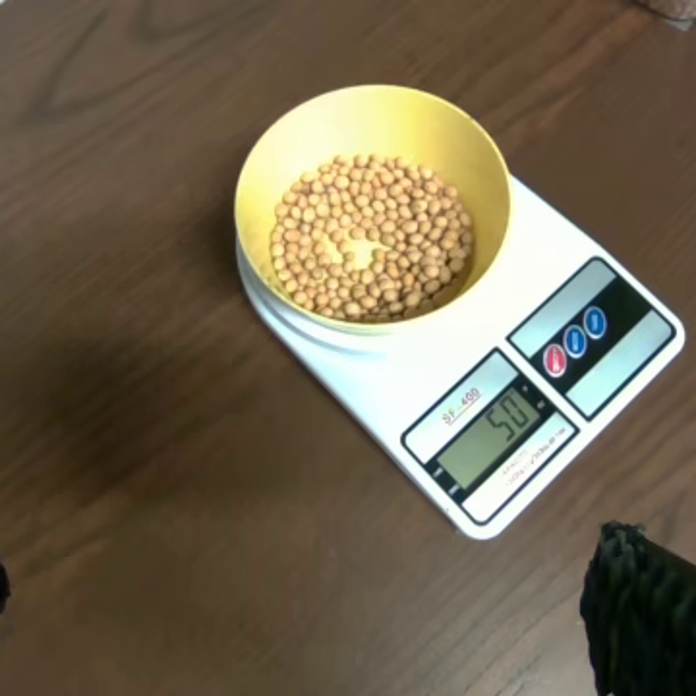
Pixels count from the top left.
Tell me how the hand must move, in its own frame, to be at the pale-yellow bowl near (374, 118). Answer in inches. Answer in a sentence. You'd move 1.5 in right, 1.5 in up and 10.1 in forward.
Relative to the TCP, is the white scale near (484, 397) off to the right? yep
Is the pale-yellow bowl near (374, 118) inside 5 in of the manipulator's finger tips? nope
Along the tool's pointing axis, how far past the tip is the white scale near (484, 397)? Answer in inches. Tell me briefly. 7.5 in more.
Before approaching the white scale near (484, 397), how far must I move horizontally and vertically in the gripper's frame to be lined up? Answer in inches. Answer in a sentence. To line the gripper up with the white scale near (484, 397) in its own frame, it should move 3.5 in right and 3.2 in down.
